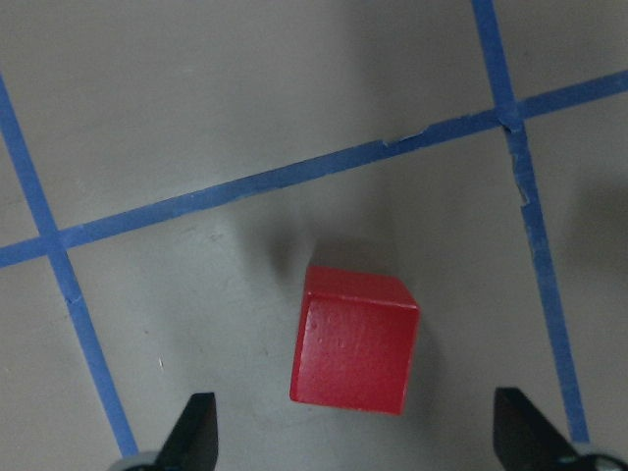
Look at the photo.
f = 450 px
- Give me the difference in range between the point at x=484, y=449 and the point at x=329, y=399, the first being farther.
[A] 0.056 m [B] 0.024 m [C] 0.016 m [D] 0.037 m
- A
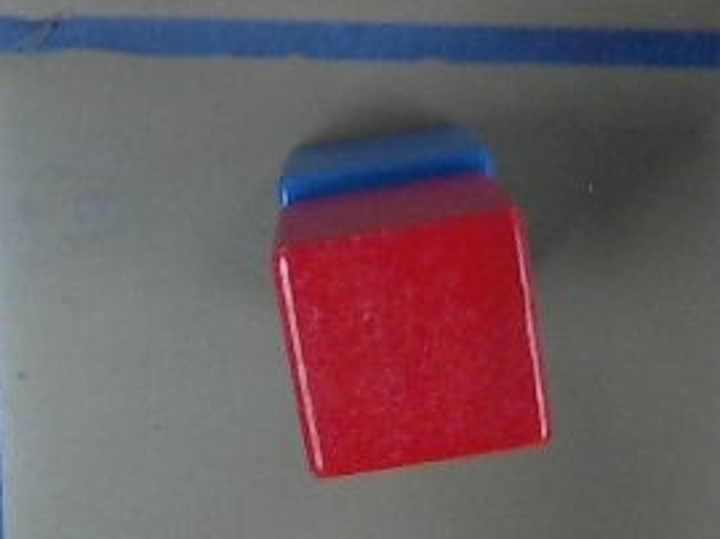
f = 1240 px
- Give me the difference in range between the point at x=214, y=46 and the point at x=305, y=348, the first being farther.
[A] 0.078 m [B] 0.163 m
- A
